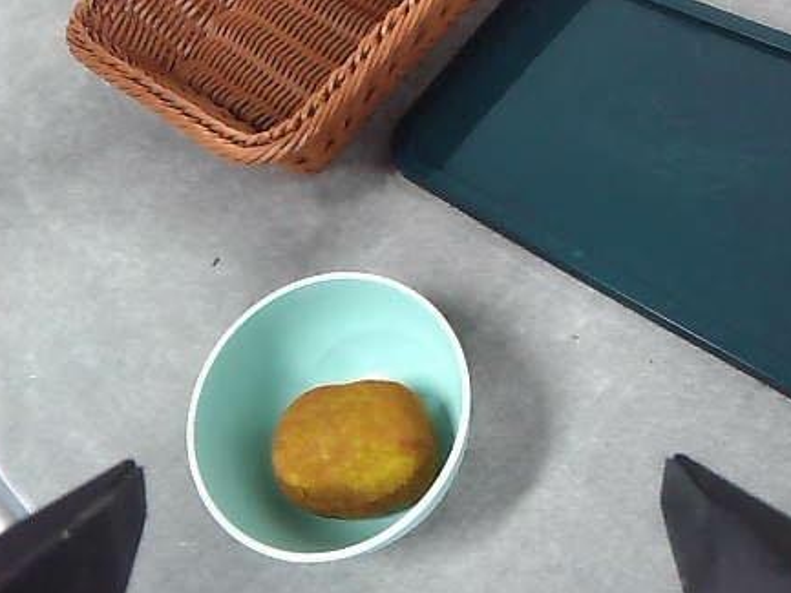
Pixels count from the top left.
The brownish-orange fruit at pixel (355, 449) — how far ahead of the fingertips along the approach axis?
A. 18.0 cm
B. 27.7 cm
A. 18.0 cm
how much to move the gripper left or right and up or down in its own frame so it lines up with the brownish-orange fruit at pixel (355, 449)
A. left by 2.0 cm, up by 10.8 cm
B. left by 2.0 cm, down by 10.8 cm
B. left by 2.0 cm, down by 10.8 cm
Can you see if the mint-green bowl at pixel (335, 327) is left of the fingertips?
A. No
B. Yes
B. Yes
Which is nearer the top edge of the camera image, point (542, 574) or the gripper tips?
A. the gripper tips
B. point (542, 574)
A. the gripper tips
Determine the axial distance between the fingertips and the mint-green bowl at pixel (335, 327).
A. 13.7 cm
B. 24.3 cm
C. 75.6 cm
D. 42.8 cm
B. 24.3 cm
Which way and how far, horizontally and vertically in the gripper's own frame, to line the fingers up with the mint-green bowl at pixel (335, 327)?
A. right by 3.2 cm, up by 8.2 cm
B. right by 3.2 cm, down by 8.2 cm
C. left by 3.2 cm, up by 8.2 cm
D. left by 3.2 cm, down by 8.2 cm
D. left by 3.2 cm, down by 8.2 cm
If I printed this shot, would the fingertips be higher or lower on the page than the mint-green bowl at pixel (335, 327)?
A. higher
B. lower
B. lower
